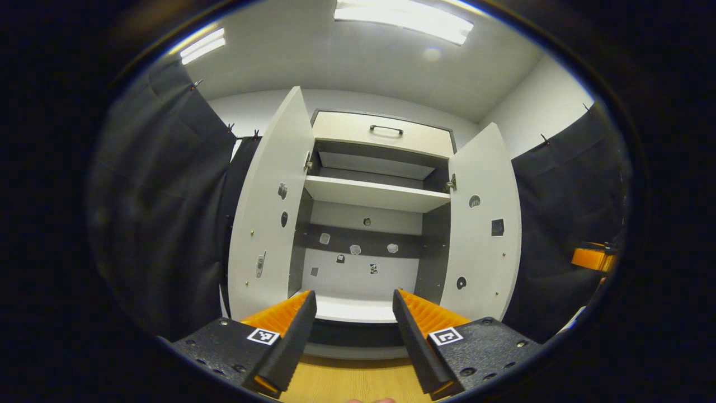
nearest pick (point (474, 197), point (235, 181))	Point (474, 197)
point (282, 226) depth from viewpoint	0.39 meters
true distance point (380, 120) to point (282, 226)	0.50 meters
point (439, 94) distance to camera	1.49 meters
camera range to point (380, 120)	0.56 meters
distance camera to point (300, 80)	1.57 meters
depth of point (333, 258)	0.74 meters
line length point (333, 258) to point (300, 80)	2.19 meters
